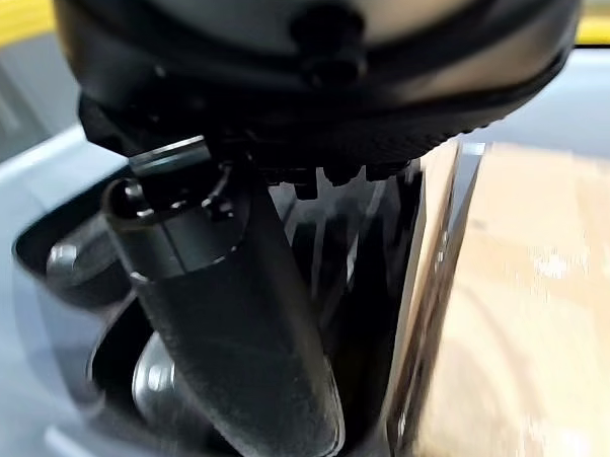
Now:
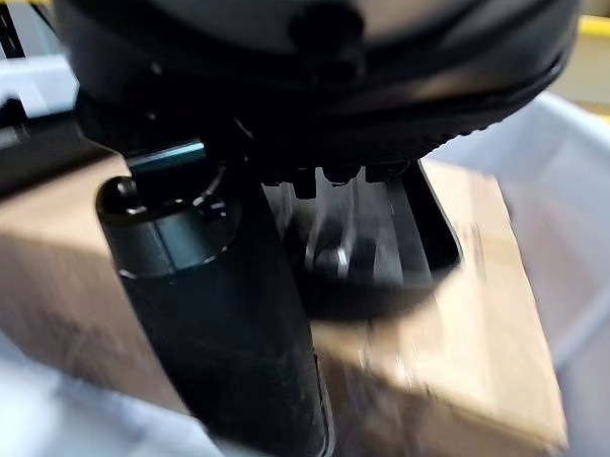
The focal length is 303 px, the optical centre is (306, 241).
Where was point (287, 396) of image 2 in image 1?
on the gripper
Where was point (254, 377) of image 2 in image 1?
on the gripper
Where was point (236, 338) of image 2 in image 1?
on the gripper
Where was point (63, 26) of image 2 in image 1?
on the gripper
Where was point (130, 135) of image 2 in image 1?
on the gripper
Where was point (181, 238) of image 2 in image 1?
moved
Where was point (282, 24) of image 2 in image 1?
on the gripper
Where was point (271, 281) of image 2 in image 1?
on the gripper
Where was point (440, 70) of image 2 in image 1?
on the gripper
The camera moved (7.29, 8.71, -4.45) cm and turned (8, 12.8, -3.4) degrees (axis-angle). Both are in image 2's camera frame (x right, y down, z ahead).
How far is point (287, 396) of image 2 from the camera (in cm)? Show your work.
Match in image 1: it moves with the camera, so can't triangulate
Estimated depth ≈ 7.3 cm
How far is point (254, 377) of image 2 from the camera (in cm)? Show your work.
Match in image 1: it moves with the camera, so can't triangulate
Estimated depth ≈ 6.8 cm
